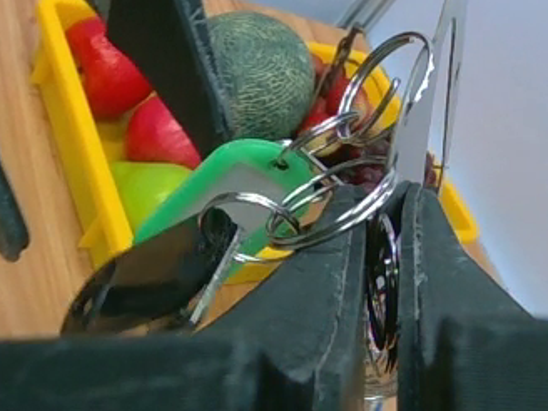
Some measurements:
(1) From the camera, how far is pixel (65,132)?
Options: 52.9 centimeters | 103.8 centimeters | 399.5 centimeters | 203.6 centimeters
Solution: 52.9 centimeters
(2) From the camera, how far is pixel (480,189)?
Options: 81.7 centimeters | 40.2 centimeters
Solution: 81.7 centimeters
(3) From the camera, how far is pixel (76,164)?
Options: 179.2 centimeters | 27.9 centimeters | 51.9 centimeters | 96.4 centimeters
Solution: 51.9 centimeters
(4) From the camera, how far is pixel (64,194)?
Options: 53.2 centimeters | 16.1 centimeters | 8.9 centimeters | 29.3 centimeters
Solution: 53.2 centimeters
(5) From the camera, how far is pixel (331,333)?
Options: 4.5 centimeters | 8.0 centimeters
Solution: 8.0 centimeters
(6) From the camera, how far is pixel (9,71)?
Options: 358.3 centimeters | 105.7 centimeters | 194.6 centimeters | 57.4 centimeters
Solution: 57.4 centimeters
